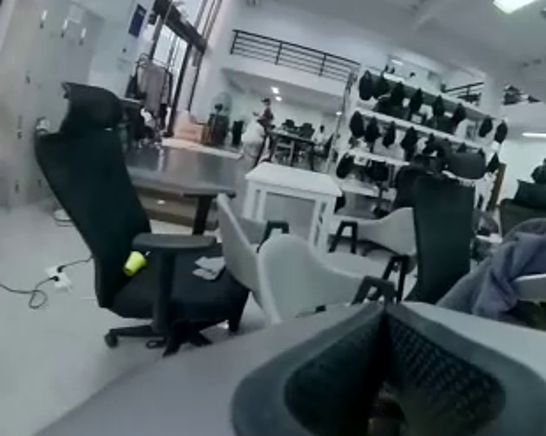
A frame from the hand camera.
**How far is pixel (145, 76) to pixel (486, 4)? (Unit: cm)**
Approximately 520.8 cm.

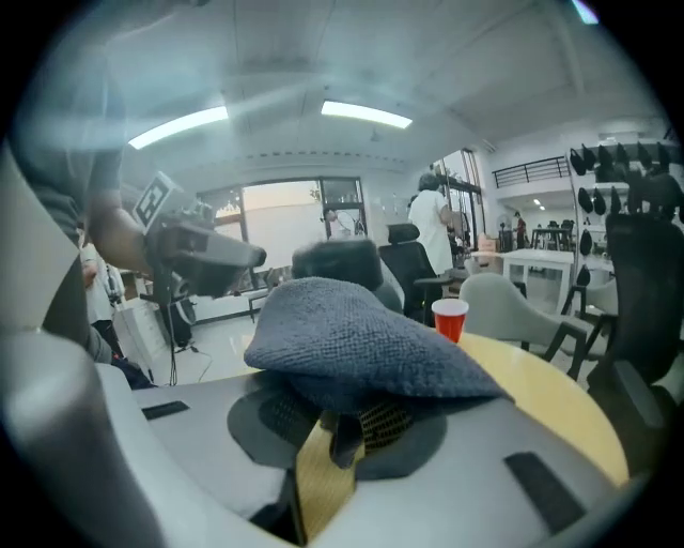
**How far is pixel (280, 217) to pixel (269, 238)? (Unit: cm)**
Approximately 46.9 cm.

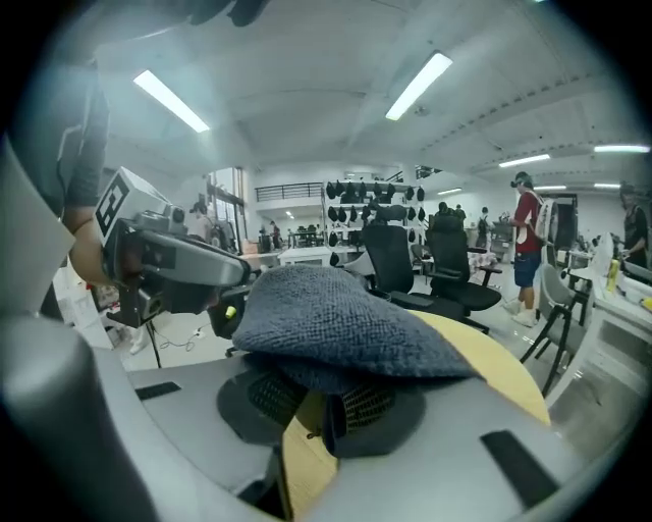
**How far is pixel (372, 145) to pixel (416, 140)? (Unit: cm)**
Approximately 99.7 cm.

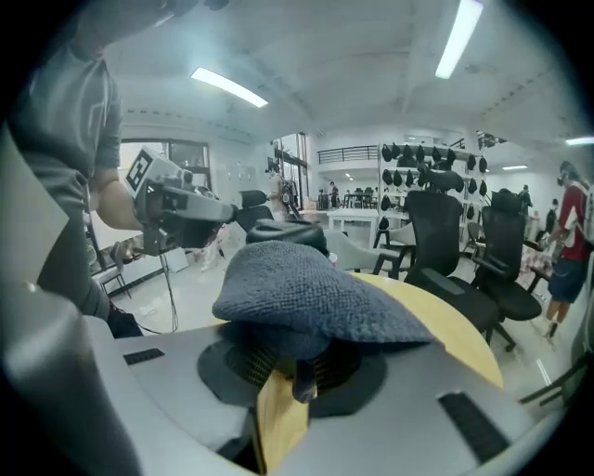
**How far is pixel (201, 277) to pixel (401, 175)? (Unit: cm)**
Approximately 360.7 cm.

